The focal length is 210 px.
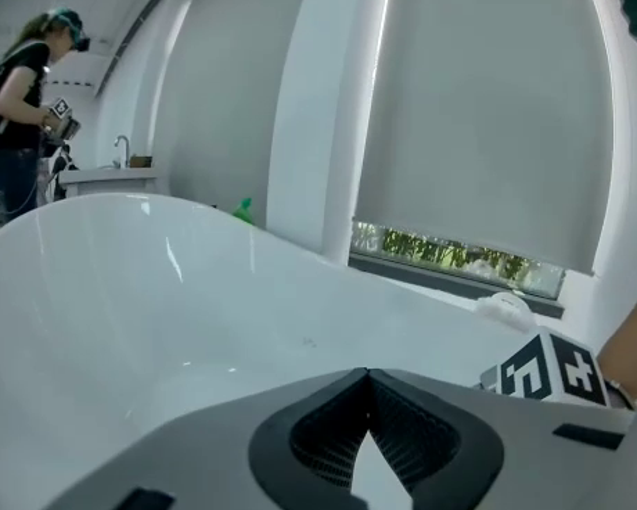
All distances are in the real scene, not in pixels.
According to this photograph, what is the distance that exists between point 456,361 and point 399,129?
0.600 meters

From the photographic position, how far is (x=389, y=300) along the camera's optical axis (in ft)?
1.202

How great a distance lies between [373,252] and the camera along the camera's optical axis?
762 millimetres

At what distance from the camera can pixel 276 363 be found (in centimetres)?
49.5

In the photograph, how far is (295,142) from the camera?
0.528m

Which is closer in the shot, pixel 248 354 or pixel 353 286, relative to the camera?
pixel 353 286

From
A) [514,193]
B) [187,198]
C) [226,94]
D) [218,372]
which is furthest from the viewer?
[187,198]

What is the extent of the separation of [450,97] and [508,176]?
0.267 m

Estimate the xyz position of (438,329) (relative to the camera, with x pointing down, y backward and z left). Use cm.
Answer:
(13.4, -31.8, -21.1)

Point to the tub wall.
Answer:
[126, 304]

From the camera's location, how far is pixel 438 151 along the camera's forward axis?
0.473 metres

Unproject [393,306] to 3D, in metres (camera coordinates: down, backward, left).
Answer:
(0.097, -0.363, -0.139)

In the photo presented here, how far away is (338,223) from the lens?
58.3 centimetres

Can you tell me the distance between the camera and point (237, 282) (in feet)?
1.778

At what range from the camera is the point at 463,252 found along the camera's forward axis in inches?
24.13

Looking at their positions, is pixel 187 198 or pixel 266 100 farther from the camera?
pixel 187 198

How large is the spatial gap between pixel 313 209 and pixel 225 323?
0.386m

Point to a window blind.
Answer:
(488, 97)

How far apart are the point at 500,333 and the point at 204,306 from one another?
2.306 feet
